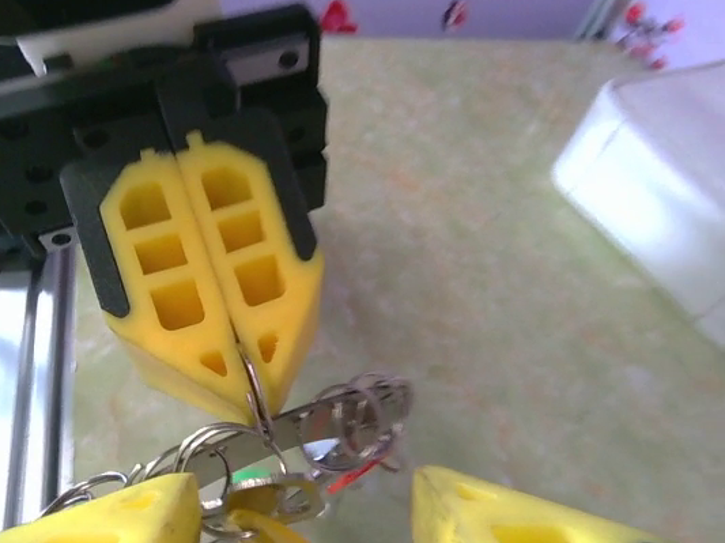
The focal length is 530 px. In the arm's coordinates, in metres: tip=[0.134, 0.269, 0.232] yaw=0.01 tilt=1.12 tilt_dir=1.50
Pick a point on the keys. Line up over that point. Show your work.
Keys: pixel (347, 417)
Spot straight below the gripper: (286, 539)
Error right in the picture ≈ 0.013 m
Error up in the picture ≈ 0.026 m
Picture right, in the arm's axes = (cos(yaw), sin(yaw)) = (cos(0.01), sin(0.01)) = (1.000, 0.010)
Picture up, in the arm's axes = (-sin(yaw), cos(yaw)) = (-0.010, 1.000)
Move = error right × picture right + error up × picture up = 0.013 × (1.000, 0.010) + 0.026 × (-0.010, 1.000) = (0.013, 0.026) m
Goal = tip + move = (0.134, 0.269) + (0.013, 0.026) = (0.147, 0.295) m
Length of the move = √(0.013² + 0.026²) = 0.029 m
Lined up before the move (within 0.02 m)? 0.029 ≥ 0.02, so no
